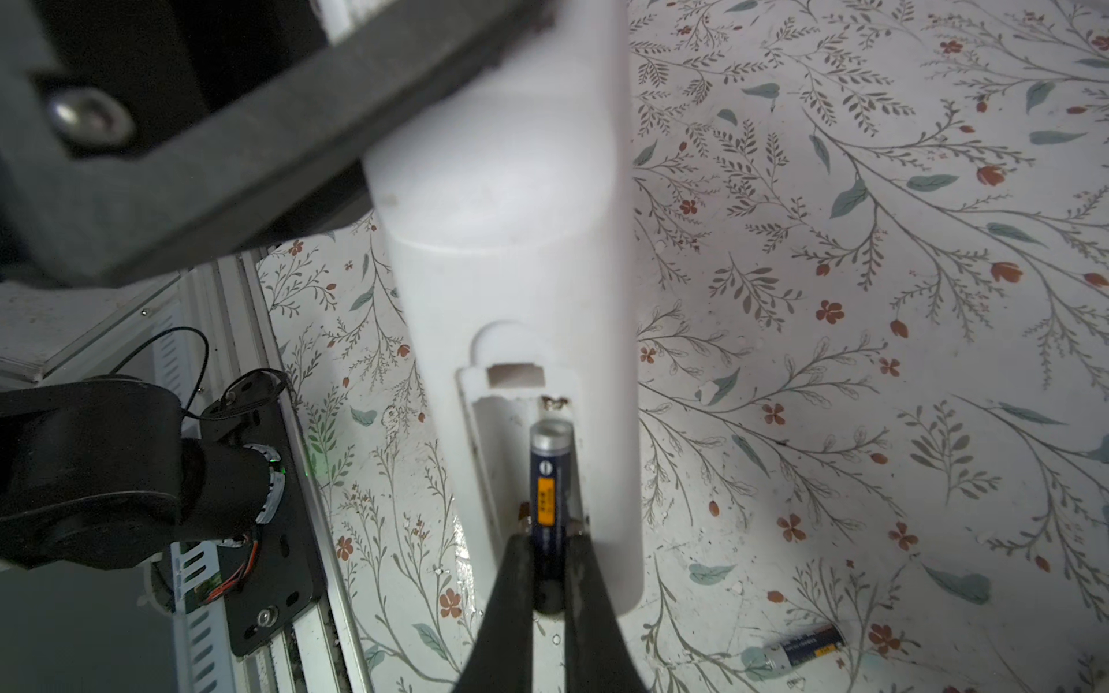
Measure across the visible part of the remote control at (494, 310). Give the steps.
Physical size ≈ 4.5 cm
Edges: (403, 313), (635, 306)
Size in the image = √((635 - 403)² + (313 - 306)²) = 232 px
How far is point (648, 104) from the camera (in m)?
0.376
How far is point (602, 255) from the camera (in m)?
0.067
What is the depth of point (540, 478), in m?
0.086
